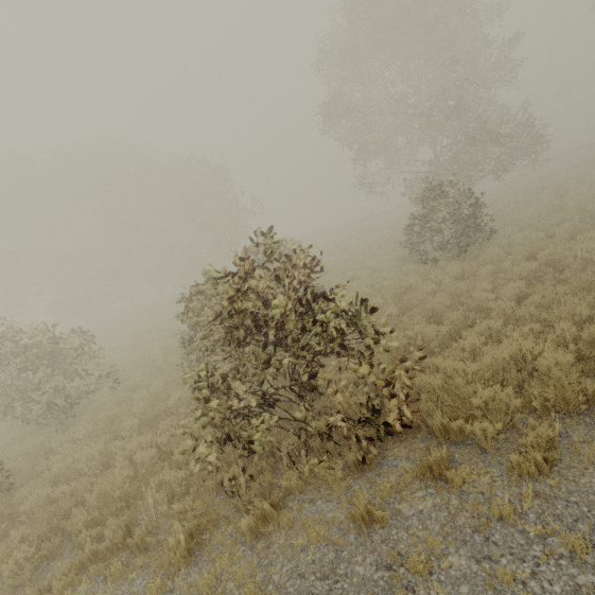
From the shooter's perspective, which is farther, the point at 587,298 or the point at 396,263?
the point at 396,263

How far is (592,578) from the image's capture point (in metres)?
3.18

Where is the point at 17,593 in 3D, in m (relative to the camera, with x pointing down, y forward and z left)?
(4.31, 5.06, 4.09)

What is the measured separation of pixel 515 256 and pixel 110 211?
99.9 feet

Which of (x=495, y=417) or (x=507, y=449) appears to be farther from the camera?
(x=495, y=417)

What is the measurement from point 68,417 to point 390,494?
1060 centimetres

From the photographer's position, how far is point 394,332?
17.0ft

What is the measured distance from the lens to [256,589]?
3.98m

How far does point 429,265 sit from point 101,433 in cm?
1288

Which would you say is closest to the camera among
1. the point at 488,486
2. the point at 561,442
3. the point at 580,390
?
the point at 488,486

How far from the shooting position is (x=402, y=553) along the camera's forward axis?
153 inches

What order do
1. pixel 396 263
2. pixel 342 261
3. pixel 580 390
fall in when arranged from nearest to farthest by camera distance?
1. pixel 580 390
2. pixel 396 263
3. pixel 342 261

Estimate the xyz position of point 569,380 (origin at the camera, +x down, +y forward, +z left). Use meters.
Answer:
(1.19, 5.06, -3.94)

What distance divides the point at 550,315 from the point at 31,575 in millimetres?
10620

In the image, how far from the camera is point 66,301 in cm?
3380

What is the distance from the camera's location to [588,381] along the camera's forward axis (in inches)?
203

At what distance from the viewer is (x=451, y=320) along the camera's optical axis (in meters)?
8.53

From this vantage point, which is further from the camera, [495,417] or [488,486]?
[495,417]

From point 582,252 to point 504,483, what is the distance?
8.91 meters

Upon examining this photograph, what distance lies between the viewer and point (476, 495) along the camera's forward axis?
166 inches

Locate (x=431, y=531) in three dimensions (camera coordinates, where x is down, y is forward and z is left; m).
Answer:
(2.66, 4.02, -1.52)

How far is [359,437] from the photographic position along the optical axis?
203 inches
